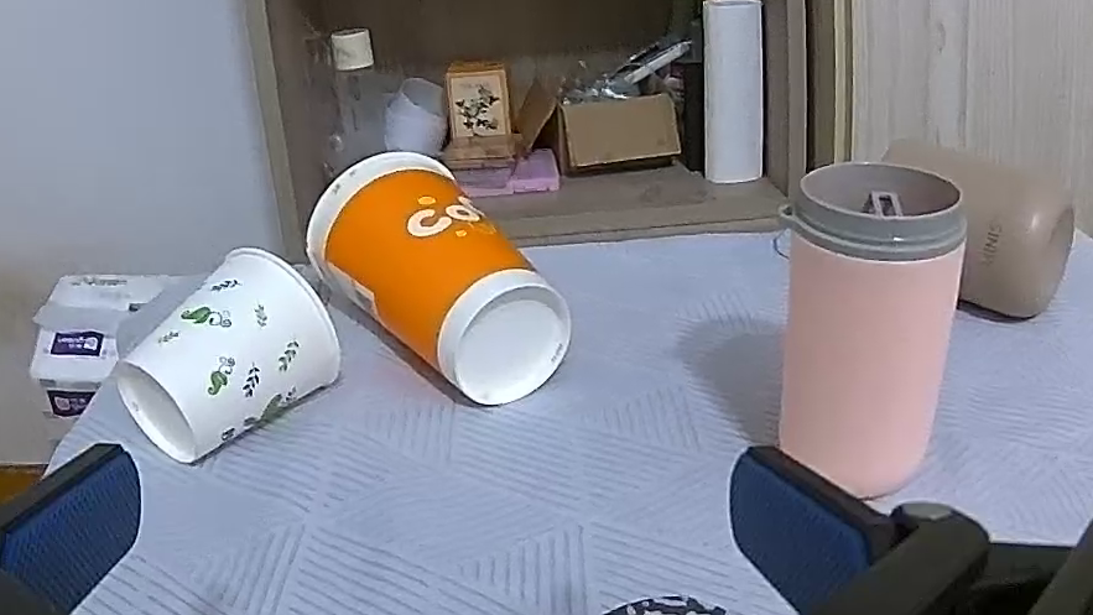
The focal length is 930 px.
(1) Please estimate the real-world length of the white leaf-print paper cup seen at (251,342), taking its longest visible dimension. (in m) Format: JSON
Solution: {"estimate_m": 0.098}
(2) Could you tell me the width of the white leaf-print paper cup seen at (251,342) (m)? Format: JSON
Solution: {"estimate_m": 0.063}
(3) Could you estimate how far the orange paper cup seen at (396,236) is from the camera (m)? Format: JSON
Solution: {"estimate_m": 0.432}
(4) What's the z-distance of the pink cup seen at (878,236) from the camera (m)? Format: JSON
Solution: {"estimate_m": 0.265}
(5) Edge to edge, how wide is the orange paper cup seen at (396,236) (m)? Format: JSON
Solution: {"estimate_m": 0.068}
(6) Along the viewing direction, how far away is the white leaf-print paper cup seen at (251,342) (m)? Format: JSON
Solution: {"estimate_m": 0.381}
